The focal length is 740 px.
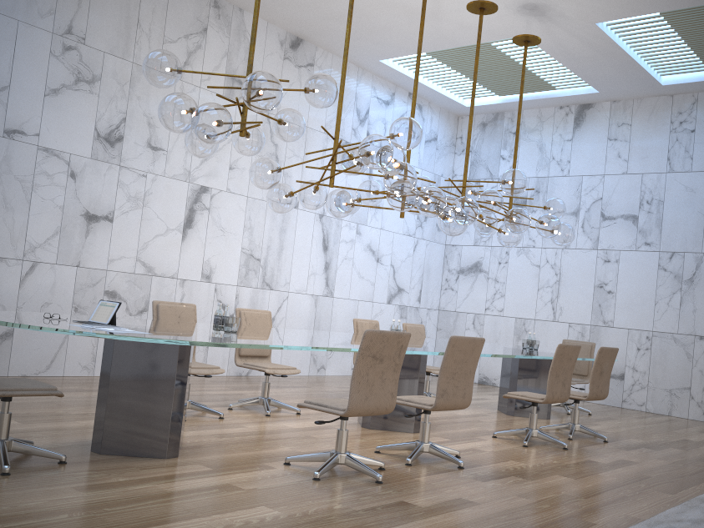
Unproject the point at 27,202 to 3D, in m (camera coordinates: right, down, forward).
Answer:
(-3.48, -0.66, 8.03)

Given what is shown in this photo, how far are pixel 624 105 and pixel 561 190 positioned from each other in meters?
1.70

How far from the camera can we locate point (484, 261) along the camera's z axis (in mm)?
13502

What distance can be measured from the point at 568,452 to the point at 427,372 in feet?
9.59

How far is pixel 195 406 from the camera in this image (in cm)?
668

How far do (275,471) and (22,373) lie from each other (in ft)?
14.6

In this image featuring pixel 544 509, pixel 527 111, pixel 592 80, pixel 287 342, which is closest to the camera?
pixel 544 509

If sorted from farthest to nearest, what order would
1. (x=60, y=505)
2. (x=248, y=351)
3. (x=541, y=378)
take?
(x=541, y=378) > (x=248, y=351) > (x=60, y=505)

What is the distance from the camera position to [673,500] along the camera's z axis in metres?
5.20

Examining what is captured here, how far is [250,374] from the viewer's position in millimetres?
10522

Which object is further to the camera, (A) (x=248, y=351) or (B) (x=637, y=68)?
(B) (x=637, y=68)

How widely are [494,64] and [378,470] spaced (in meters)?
8.02

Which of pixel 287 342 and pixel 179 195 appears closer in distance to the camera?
pixel 287 342

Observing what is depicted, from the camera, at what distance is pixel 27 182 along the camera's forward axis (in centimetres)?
802

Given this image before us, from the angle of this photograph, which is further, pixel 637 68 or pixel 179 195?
pixel 637 68

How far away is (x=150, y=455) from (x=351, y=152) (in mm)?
3405

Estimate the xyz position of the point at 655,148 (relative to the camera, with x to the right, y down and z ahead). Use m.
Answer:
(4.83, -1.83, 11.71)

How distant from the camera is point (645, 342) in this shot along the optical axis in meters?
11.5

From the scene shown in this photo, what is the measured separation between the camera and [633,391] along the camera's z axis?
37.7ft

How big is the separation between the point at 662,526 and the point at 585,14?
669cm

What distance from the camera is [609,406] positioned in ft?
38.0

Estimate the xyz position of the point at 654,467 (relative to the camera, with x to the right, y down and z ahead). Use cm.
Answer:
(267, 180, 647)

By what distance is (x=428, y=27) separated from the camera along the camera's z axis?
33.0 feet
